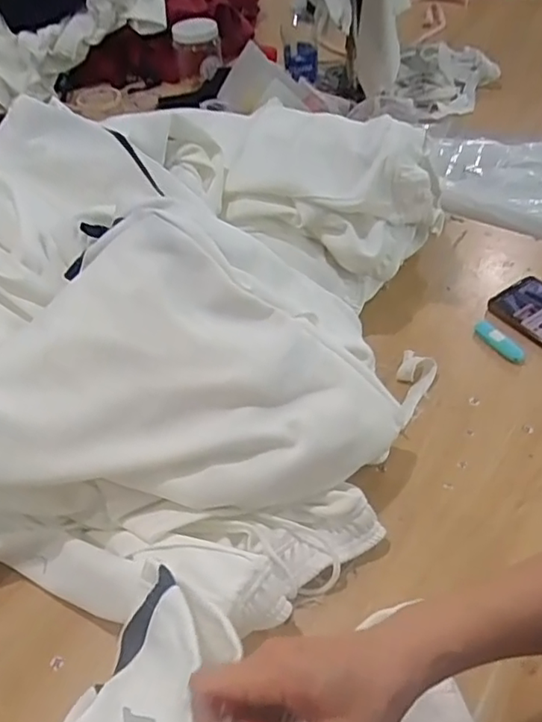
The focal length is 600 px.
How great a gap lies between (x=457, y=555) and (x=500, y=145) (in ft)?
2.096

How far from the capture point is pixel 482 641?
30.7 centimetres

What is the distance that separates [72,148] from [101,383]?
29.8 centimetres

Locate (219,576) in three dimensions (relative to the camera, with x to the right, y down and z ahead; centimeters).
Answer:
(-3.8, 16.3, 43.8)

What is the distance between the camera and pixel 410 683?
28.8cm

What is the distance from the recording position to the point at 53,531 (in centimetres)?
53.6

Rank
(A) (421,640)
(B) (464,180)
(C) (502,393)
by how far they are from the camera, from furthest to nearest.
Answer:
(B) (464,180)
(C) (502,393)
(A) (421,640)

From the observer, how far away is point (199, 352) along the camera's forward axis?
494 mm

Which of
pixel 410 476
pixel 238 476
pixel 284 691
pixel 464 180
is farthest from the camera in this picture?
pixel 464 180

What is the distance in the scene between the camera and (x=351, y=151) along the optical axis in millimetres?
631

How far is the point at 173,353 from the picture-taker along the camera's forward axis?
49.0 cm

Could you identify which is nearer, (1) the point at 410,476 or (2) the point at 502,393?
(1) the point at 410,476

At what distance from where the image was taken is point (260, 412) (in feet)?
1.651

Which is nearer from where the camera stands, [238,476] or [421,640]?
[421,640]

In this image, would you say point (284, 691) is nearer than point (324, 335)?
Yes

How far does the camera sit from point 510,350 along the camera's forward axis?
658 mm

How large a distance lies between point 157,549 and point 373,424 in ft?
0.707

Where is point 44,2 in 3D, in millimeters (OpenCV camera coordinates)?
(-451, -710, 1260)

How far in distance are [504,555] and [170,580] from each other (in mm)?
292

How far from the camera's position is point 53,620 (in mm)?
506

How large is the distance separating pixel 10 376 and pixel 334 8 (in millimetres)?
810

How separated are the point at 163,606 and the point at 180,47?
1.096m

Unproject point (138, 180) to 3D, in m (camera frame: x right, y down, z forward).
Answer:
(-0.133, -0.179, 0.620)
